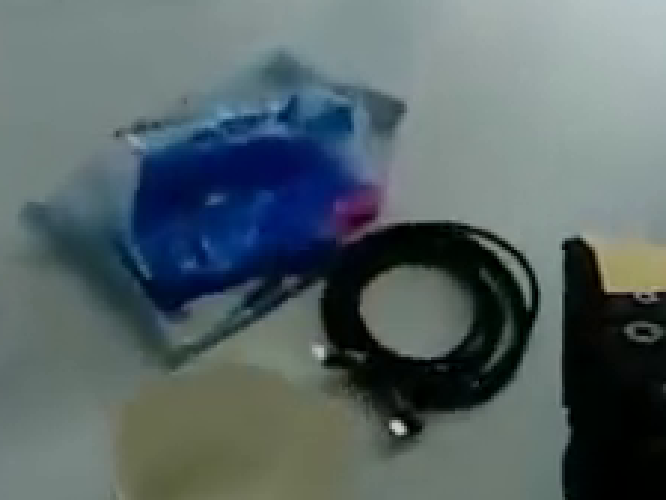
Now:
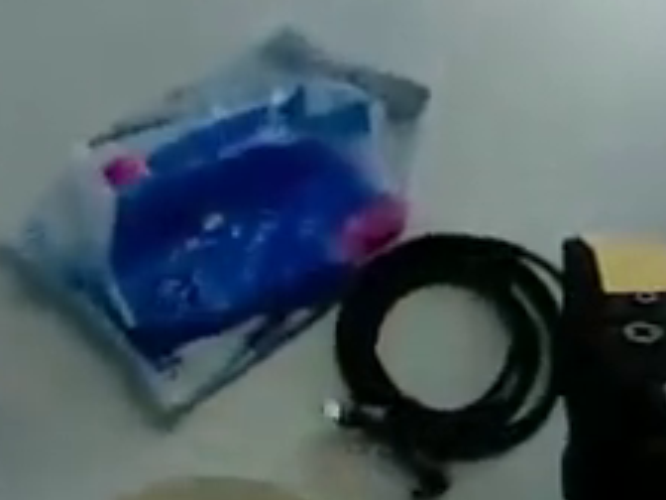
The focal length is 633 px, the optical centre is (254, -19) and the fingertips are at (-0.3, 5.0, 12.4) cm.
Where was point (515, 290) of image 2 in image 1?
[482, 271]
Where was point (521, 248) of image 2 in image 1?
[488, 235]
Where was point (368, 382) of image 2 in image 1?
[351, 335]
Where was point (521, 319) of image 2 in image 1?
[486, 293]
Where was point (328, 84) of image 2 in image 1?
[319, 93]
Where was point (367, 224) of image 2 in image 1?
[350, 207]
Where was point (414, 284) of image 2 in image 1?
[394, 262]
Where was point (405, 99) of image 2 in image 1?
[385, 111]
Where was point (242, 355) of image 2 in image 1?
[242, 310]
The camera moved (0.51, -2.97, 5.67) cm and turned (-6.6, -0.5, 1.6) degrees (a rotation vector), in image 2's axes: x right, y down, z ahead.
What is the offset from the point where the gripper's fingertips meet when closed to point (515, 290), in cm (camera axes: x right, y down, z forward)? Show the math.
Same point in image 1: (482, 271)
Lens distortion: too large to triangulate
Depth ≈ 25.1 cm
Right of the camera ≈ 12.1 cm
Down from the camera ≈ 14.3 cm
From the fingertips = (right, down, depth) - fingertips = (12.1, 14.3, 25.1) - (-0.3, 5.0, 12.4) = (12.4, 9.3, 12.7) cm
Between the fingers? no
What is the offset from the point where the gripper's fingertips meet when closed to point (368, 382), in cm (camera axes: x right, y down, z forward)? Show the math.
Same point in image 1: (351, 335)
Lens distortion: too large to triangulate
Depth ≈ 21.1 cm
Right of the camera ≈ 4.5 cm
Down from the camera ≈ 15.8 cm
From the fingertips = (right, down, depth) - fingertips = (4.5, 15.8, 21.1) - (-0.3, 5.0, 12.4) = (4.8, 10.8, 8.7) cm
Between the fingers? no
